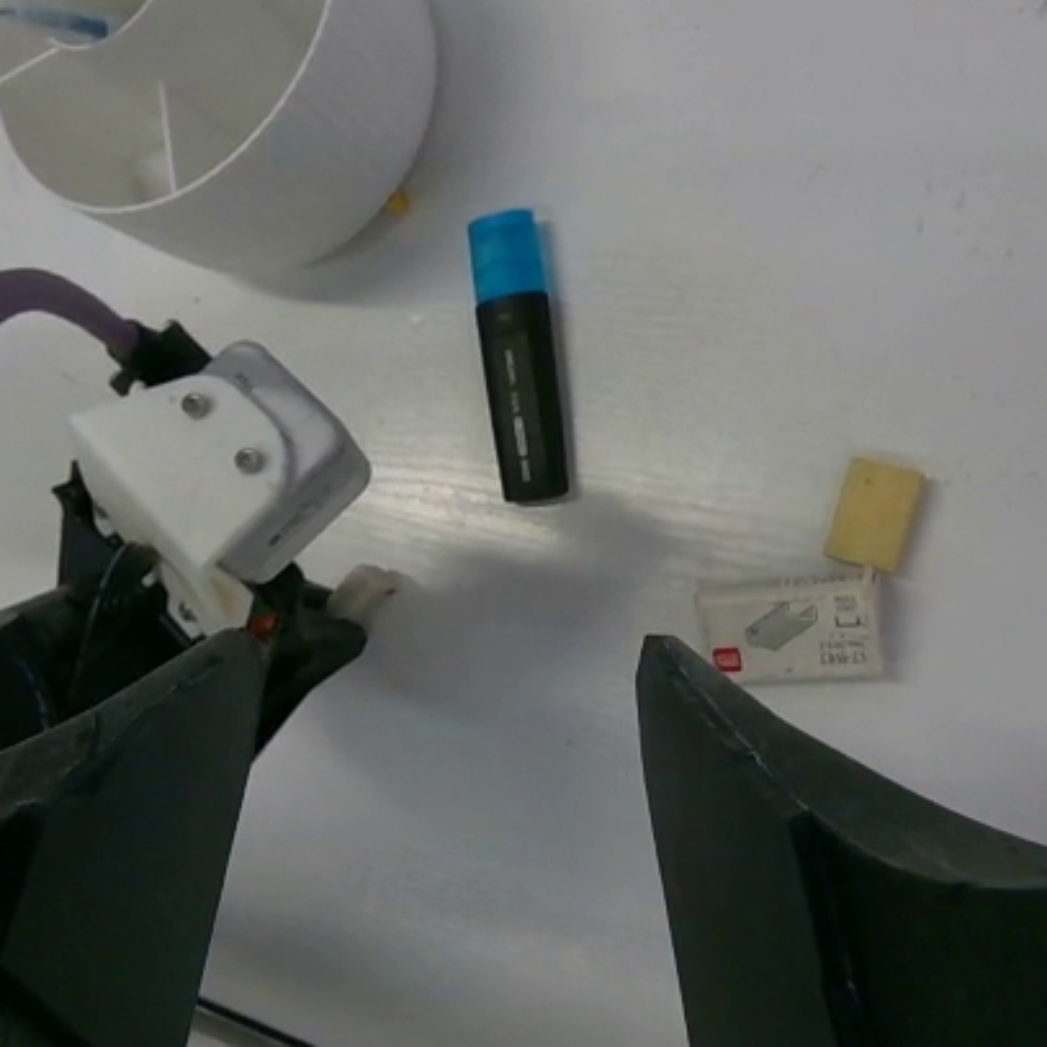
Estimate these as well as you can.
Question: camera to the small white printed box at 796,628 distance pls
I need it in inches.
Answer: 12.0 inches

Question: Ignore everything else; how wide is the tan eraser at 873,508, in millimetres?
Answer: 23 millimetres

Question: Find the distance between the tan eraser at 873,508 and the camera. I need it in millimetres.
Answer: 307 millimetres

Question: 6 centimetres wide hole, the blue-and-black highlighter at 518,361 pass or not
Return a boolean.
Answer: true

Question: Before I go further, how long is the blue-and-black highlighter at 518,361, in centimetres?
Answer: 10.5 centimetres

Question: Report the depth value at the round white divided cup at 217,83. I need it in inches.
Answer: 13.3 inches

